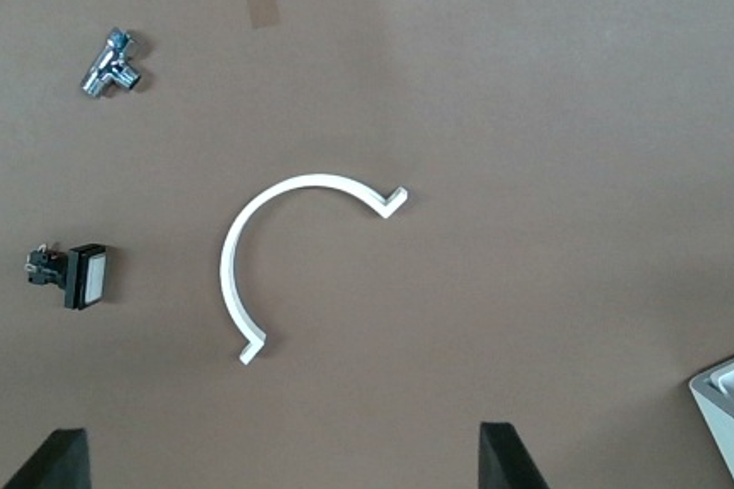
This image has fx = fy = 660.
| tool-frame up/down offset to the curved white plastic strip | up: 1.4 inches |
| the curved white plastic strip approach depth from fingertips | 15.3 inches |
